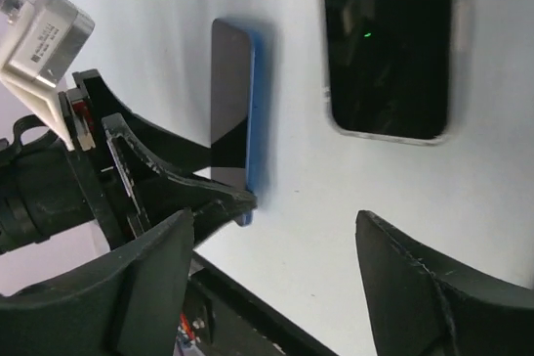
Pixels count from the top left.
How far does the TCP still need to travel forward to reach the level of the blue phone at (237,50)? About 0.154 metres.
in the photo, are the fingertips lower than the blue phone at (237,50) Yes.
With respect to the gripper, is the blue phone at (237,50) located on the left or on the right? Left, as far as I can tell.
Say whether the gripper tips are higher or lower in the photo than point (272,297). The gripper tips are higher in the photo.
